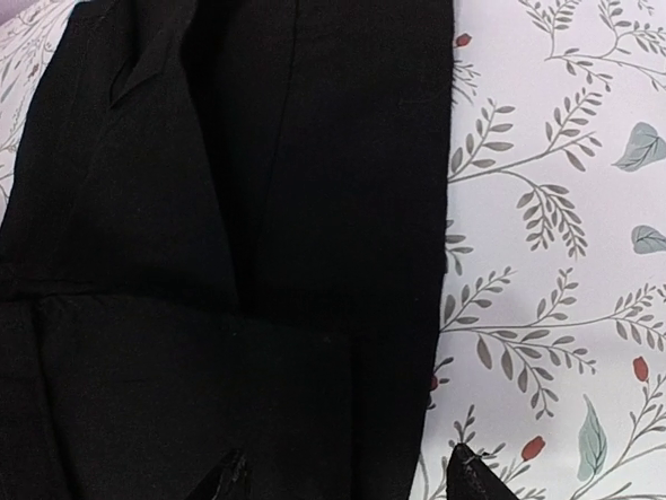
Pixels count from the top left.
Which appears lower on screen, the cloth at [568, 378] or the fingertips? The fingertips
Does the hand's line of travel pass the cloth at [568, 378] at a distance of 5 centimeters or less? No
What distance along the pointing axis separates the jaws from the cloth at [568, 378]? 0.025 meters
